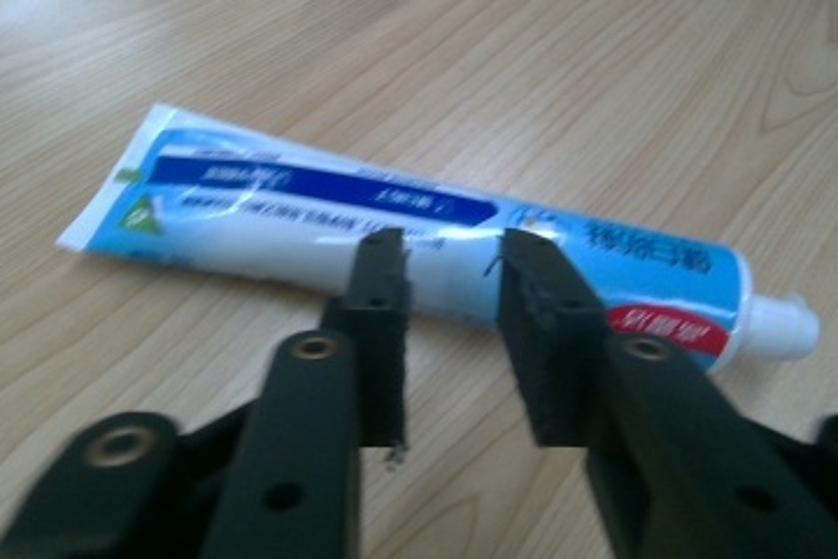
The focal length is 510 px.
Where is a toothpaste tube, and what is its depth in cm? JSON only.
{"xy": [226, 201], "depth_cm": 14.6}
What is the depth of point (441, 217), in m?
0.135
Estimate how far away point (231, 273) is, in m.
0.150
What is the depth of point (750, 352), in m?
0.138
